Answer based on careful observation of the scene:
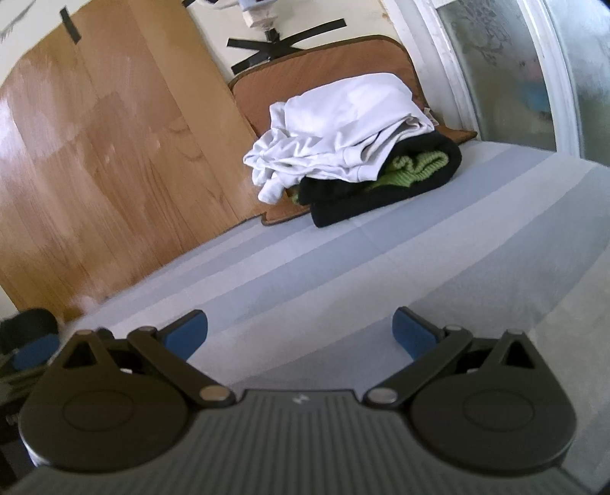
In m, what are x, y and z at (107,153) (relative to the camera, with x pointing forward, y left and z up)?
(0.405, 0.348, 0.176)

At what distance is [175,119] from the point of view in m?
0.415

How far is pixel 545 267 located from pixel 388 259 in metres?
0.111

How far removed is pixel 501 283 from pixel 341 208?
0.182 meters

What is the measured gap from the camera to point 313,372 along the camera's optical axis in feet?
0.462

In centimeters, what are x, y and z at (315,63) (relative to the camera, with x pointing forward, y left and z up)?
(41.8, -2.5, 32.5)

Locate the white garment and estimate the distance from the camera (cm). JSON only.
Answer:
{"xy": [343, 126], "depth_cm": 30.3}

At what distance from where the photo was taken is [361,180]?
26.5 cm

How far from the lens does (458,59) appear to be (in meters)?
0.389

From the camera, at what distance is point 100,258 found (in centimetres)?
46.7

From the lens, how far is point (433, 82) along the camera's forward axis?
17.88 inches

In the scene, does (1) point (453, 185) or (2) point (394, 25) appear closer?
(1) point (453, 185)

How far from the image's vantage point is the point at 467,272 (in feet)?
0.492

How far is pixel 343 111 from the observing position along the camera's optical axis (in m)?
0.314

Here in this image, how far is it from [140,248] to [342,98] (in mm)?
435

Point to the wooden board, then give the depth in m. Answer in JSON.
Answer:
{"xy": [114, 133], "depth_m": 0.395}

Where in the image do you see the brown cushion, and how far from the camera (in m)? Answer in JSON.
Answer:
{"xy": [328, 61], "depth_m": 0.420}

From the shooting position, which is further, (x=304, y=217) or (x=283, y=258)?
(x=304, y=217)

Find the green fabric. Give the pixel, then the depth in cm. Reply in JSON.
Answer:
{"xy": [416, 164], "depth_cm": 25.9}

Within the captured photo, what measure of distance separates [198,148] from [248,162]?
0.145m

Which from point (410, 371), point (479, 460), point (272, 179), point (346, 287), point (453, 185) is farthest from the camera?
point (272, 179)

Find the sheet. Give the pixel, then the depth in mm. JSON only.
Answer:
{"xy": [362, 267], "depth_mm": 205}
